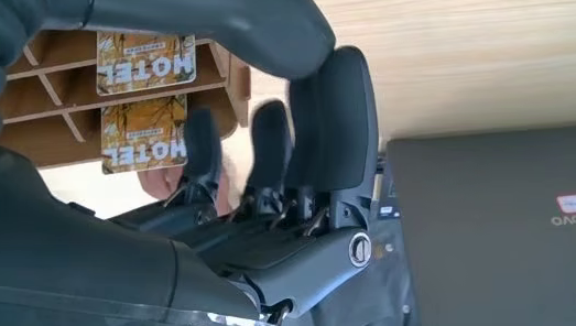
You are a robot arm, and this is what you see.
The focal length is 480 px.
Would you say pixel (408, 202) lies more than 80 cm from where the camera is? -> no
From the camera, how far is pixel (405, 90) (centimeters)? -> It's about 49 cm away.
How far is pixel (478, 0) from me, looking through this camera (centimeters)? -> 39 cm or so.
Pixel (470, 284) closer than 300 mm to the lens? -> no
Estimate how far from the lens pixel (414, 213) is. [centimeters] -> Maybe 49 cm.
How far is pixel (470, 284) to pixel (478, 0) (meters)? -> I'd say 0.25 m.
